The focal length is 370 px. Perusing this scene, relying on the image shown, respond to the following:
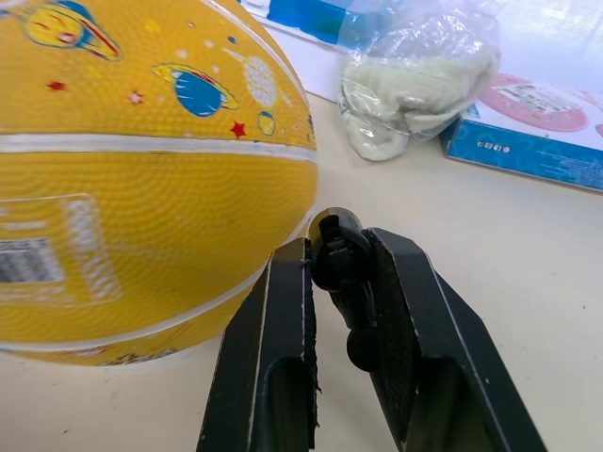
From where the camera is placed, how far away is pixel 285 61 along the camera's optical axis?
5.69 inches

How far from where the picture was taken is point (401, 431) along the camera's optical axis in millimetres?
69

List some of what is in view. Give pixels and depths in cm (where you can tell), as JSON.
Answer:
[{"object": "ball", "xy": [142, 169], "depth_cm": 9.5}, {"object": "needle", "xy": [342, 258]}]

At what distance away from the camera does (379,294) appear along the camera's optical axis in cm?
8.9

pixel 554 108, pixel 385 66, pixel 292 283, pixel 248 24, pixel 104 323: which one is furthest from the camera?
pixel 554 108

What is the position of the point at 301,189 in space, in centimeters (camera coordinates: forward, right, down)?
(14.1, -0.1, -1.3)

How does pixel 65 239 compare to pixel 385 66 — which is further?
pixel 385 66

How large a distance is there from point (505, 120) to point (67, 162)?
1.306 feet

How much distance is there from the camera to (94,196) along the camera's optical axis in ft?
0.296

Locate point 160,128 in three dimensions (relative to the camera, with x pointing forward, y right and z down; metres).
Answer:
(0.096, -0.038, -0.025)

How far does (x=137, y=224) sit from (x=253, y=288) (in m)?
0.042

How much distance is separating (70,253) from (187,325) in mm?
48

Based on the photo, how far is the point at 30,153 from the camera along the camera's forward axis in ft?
0.275

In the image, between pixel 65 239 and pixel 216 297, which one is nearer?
pixel 65 239

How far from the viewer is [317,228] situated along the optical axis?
0.353 feet

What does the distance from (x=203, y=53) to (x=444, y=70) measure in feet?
0.951

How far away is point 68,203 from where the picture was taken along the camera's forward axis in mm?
88

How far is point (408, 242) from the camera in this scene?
8.8 centimetres
